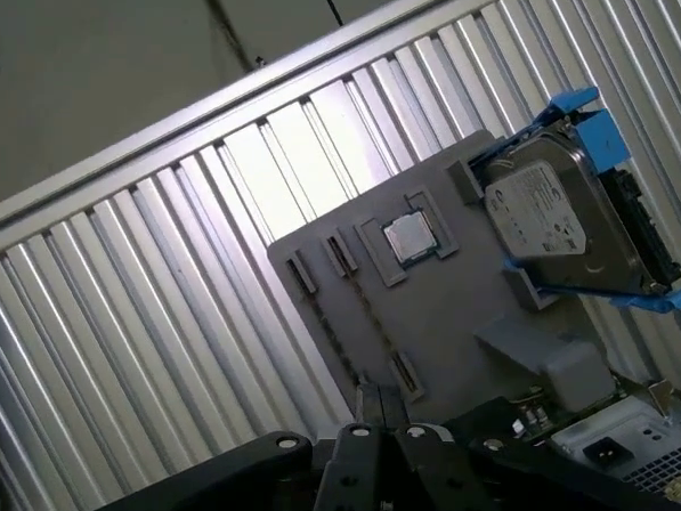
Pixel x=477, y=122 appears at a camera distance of 372 mm.
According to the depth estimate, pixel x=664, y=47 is 370 mm from the camera.
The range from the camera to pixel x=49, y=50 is 1044 mm.
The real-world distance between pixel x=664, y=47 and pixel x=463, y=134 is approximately 185 mm.
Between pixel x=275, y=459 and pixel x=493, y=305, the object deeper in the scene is pixel x=493, y=305.
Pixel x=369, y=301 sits 361 mm from the camera.
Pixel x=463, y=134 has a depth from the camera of 367 mm.
